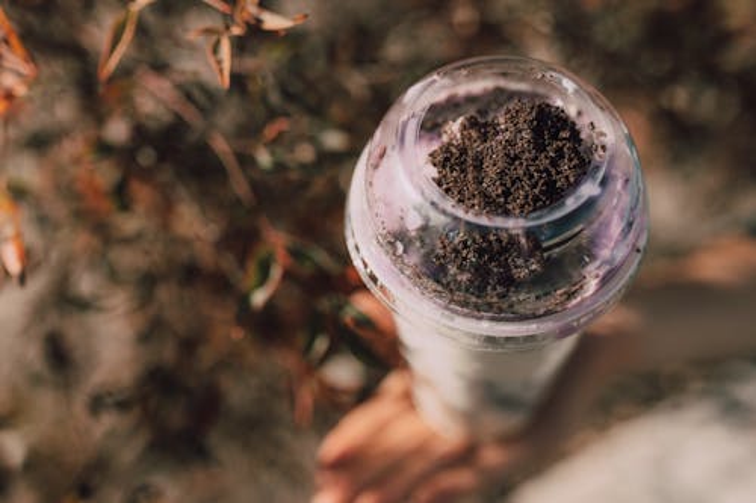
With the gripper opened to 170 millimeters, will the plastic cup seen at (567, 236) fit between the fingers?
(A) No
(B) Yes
(B) Yes

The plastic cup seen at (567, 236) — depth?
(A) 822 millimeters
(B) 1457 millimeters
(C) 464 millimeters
(C) 464 millimeters

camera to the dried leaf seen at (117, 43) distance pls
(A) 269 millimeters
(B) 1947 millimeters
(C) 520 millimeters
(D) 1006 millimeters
(C) 520 millimeters

